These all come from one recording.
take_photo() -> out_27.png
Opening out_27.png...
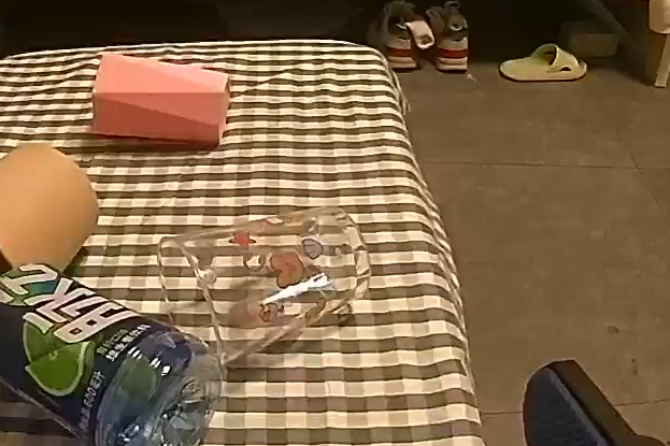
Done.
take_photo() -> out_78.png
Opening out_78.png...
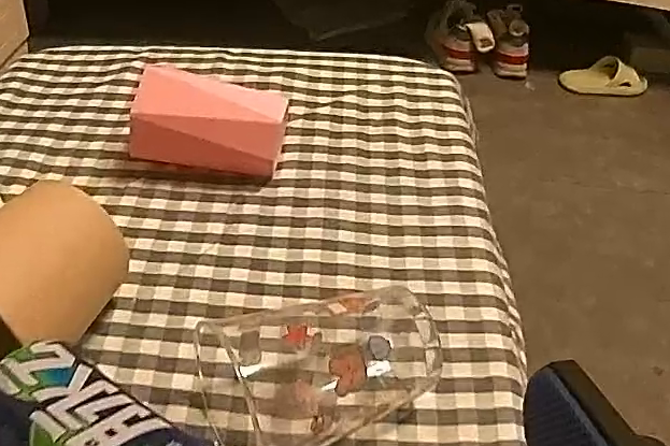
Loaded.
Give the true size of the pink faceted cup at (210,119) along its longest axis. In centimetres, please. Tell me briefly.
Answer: Maybe 10.0 centimetres.
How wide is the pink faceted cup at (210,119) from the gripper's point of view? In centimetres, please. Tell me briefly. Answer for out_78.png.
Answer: The pink faceted cup at (210,119): about 6.6 centimetres.
